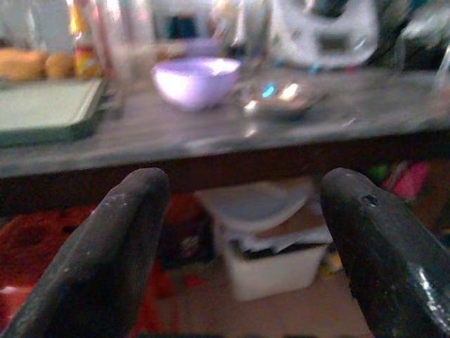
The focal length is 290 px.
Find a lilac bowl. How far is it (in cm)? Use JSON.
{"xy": [194, 84], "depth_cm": 42.6}
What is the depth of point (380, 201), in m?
0.07
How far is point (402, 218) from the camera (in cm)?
6.7
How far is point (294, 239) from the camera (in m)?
0.84
